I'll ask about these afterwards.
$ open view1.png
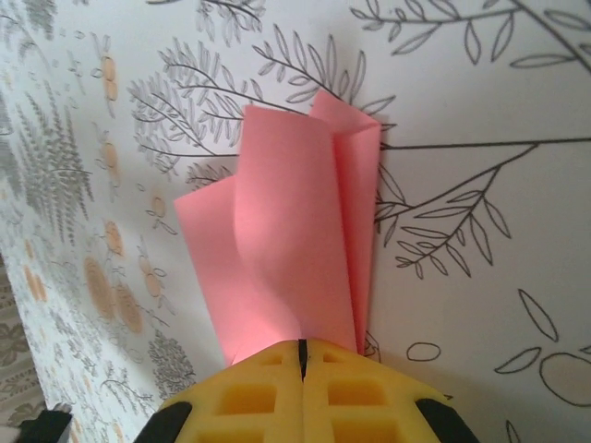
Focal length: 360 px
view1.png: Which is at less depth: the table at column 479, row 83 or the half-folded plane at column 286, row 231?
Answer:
the table
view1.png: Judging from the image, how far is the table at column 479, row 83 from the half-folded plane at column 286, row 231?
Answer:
4.5 cm
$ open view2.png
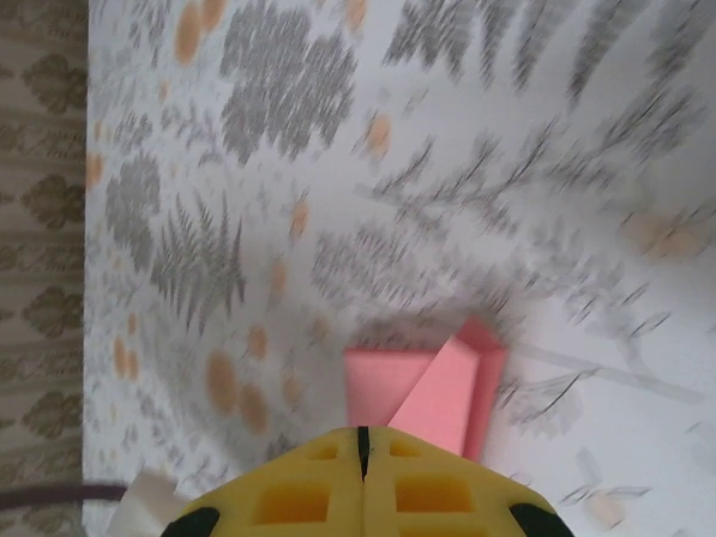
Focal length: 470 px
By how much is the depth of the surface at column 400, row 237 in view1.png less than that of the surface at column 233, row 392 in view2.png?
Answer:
21.2 cm
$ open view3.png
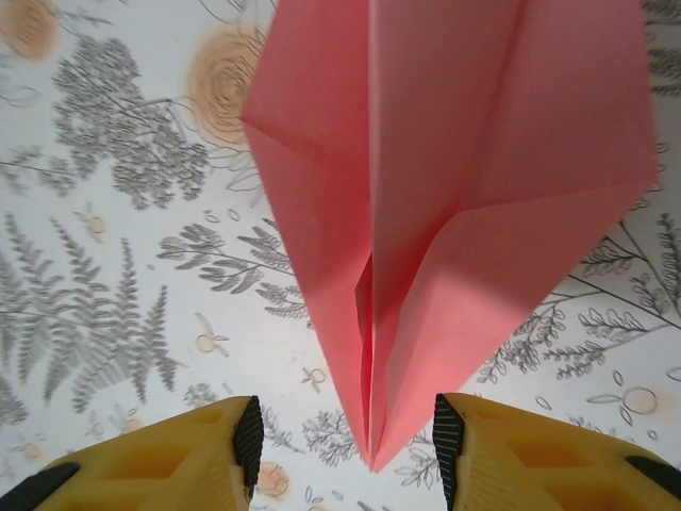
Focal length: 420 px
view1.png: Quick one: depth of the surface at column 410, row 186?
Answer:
7.0 cm
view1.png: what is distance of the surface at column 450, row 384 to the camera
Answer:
7.4 cm
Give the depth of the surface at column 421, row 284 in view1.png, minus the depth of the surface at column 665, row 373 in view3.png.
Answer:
-5.3 cm
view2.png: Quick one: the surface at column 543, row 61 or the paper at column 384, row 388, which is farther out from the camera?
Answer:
the paper at column 384, row 388
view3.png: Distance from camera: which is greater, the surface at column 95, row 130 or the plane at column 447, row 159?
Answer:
the surface at column 95, row 130
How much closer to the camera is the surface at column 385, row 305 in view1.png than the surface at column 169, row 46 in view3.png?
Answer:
7.9 cm
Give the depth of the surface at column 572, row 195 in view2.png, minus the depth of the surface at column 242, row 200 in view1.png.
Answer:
5.3 cm
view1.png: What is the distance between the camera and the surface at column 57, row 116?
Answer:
19.4 cm
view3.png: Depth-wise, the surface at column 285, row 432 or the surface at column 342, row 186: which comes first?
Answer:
the surface at column 342, row 186
